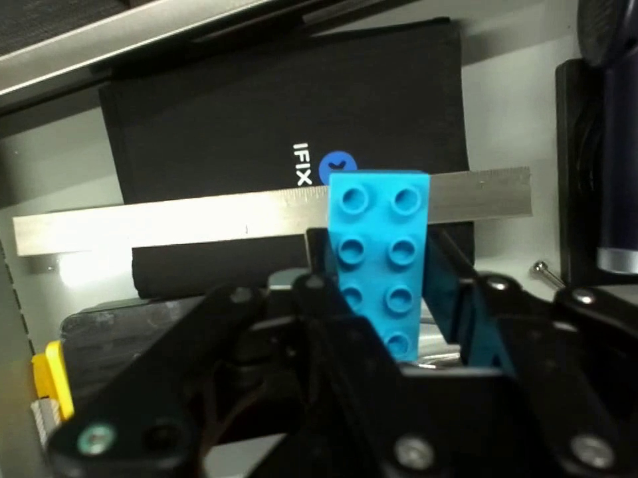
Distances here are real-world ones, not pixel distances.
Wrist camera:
point <286, 174> to point <296, 443> straight line: 9 in
sensor-to-black pouch at <277, 86> distance: 11 in
Distance (the metal ruler at <183, 222>, the black pouch at <277, 86>): 4 in
d_depth(point <286, 174>, point <296, 443>): 8 in
